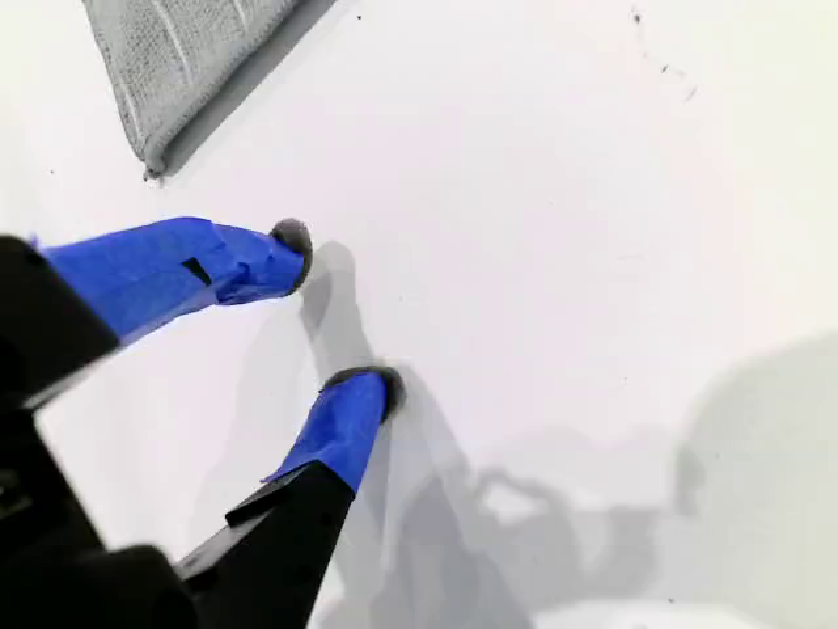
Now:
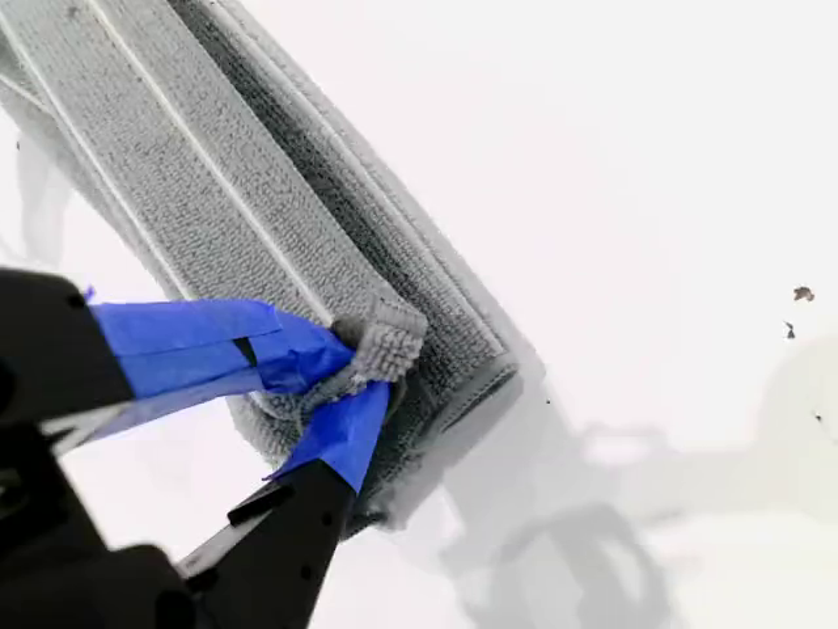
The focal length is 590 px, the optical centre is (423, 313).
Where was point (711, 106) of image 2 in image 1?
out of view
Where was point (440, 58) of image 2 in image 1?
out of view
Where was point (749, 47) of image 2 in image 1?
out of view
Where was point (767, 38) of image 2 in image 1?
out of view
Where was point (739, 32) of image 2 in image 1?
out of view
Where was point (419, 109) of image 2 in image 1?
out of view
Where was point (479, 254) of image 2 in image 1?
out of view
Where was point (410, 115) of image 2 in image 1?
out of view
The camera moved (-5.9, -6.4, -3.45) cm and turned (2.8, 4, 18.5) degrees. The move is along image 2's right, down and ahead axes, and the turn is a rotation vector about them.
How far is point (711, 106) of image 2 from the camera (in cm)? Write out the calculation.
Same point in image 1: out of view, so can't triangulate
Depth by eye ~ 13.3 cm
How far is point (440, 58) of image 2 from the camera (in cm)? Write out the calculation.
Same point in image 1: out of view, so can't triangulate
Depth by eye ~ 16.4 cm
